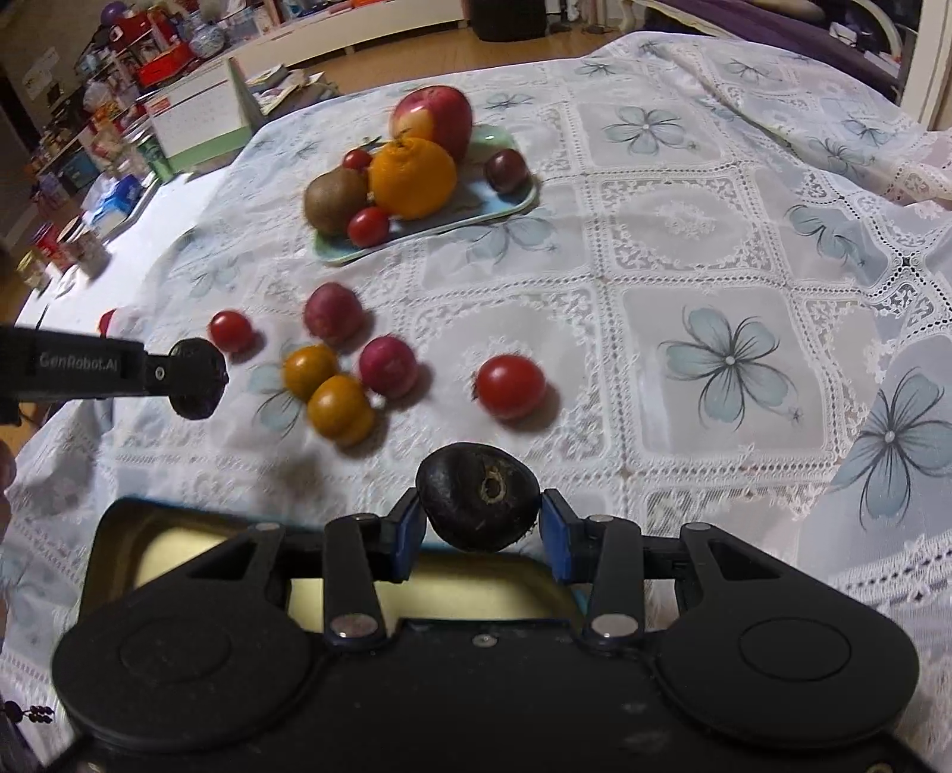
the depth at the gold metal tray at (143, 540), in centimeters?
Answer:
around 23.3 cm
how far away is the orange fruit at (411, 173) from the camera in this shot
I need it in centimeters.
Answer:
around 30.3 cm
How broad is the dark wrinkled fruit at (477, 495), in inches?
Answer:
around 1.4 in
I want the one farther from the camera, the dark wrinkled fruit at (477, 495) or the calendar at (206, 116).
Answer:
the calendar
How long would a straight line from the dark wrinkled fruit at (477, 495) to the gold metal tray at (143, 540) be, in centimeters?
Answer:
around 27.4 cm
